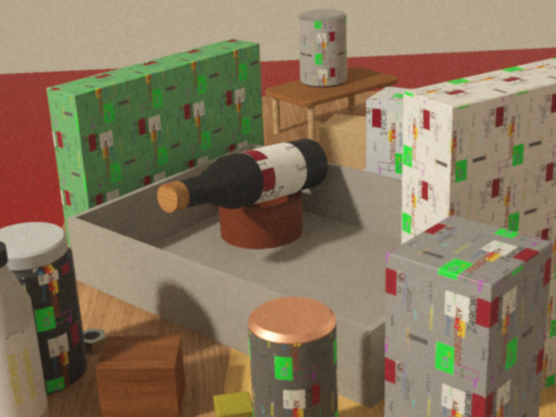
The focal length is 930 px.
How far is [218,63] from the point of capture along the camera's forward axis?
115.4 centimetres

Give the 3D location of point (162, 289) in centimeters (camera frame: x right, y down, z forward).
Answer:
(-11.5, 8.1, 93.2)

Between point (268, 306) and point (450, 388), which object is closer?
point (450, 388)

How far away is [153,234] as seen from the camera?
1104mm

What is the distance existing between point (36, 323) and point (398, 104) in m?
0.509

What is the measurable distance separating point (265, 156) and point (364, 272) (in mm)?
167

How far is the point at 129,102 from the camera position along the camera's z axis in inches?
41.85

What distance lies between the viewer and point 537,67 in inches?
29.11

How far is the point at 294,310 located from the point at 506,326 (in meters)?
0.196

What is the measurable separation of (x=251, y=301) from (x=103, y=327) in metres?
0.181

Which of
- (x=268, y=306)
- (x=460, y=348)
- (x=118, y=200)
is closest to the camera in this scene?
(x=460, y=348)

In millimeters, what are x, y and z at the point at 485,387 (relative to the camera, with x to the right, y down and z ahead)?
(120, 104, 546)

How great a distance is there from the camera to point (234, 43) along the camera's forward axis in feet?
3.960

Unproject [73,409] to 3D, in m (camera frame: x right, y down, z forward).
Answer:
(-0.178, 0.175, 0.809)

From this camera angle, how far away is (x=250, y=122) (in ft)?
4.010

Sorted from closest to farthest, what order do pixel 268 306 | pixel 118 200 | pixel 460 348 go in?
pixel 460 348 → pixel 268 306 → pixel 118 200

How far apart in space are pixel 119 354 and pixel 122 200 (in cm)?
29.9

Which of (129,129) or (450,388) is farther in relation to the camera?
(129,129)

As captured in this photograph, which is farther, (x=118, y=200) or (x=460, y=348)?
(x=118, y=200)

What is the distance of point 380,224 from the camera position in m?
1.107

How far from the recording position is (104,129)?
104.6cm

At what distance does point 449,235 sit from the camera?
1.914 ft

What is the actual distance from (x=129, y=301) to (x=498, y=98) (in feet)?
1.550
